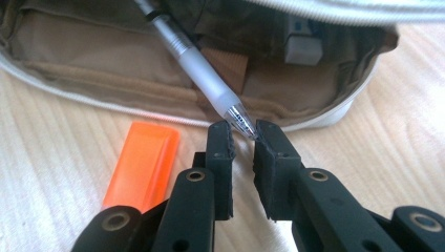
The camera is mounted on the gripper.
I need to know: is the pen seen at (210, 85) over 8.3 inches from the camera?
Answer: no
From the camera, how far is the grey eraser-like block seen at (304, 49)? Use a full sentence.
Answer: In this image, the depth of the grey eraser-like block seen at (304, 49) is roughly 4.8 inches.
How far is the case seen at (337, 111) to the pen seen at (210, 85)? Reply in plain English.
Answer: Straight-line distance, the case seen at (337, 111) to the pen seen at (210, 85): 2.5 inches.
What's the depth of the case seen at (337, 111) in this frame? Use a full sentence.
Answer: The photo places the case seen at (337, 111) at a depth of 4.4 inches.
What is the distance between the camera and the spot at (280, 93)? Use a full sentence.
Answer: The camera sees the spot at (280, 93) at a depth of 4.8 inches.
